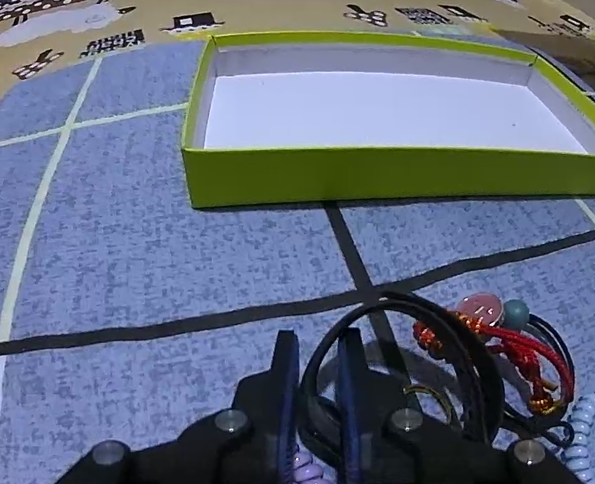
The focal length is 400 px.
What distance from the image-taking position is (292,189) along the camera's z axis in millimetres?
183

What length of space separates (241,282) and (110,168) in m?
0.114

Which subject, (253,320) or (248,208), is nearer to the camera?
(253,320)

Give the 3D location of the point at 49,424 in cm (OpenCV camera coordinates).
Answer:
(-9.0, 6.5, 11.4)

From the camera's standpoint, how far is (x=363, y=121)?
24.3cm

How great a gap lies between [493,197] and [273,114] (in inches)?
5.55

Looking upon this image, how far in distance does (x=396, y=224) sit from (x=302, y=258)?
0.161ft

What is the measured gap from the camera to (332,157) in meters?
0.170

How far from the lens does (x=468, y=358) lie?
0.116 metres

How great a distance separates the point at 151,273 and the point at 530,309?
0.535ft

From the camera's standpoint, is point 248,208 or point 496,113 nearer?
point 248,208

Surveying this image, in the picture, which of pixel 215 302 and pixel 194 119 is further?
pixel 194 119

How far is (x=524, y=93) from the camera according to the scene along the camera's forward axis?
0.294 m

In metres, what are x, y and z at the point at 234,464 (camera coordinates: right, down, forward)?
(-0.012, 0.042, 0.068)

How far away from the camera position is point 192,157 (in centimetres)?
16.6

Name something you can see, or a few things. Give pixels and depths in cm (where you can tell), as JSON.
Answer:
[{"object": "green box", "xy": [407, 174], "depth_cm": 18.1}, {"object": "counter", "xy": [126, 246], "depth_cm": 17.2}, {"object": "black band", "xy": [387, 312]}]

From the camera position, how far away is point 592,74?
54.9 centimetres

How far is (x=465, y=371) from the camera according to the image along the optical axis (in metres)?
0.116
